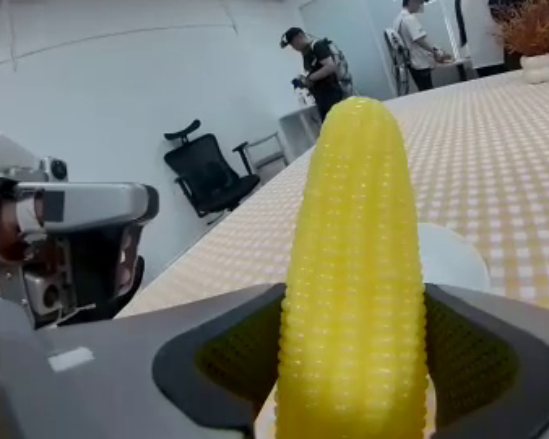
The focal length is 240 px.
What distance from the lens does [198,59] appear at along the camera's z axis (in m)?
2.422

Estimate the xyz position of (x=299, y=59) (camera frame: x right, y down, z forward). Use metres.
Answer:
(0.278, -2.583, 3.484)

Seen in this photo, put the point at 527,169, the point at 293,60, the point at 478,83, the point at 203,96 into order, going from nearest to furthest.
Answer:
the point at 527,169 → the point at 478,83 → the point at 203,96 → the point at 293,60

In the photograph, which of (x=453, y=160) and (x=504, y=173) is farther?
(x=453, y=160)

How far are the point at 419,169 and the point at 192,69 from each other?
279.6cm

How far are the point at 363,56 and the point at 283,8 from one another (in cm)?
164.3

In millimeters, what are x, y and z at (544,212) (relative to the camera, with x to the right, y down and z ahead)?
(244, 10, 141)

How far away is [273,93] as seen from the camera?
3.138 meters

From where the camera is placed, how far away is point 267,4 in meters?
2.996

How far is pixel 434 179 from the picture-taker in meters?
0.286

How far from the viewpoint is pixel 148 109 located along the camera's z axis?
2.149 m

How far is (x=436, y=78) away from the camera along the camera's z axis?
7.889 ft

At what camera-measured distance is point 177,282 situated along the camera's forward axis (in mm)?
387

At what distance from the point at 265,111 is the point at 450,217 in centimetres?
317.4

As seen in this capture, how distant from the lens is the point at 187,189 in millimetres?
2041

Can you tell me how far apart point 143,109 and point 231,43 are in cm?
145.2

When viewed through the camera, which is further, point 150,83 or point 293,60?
point 293,60
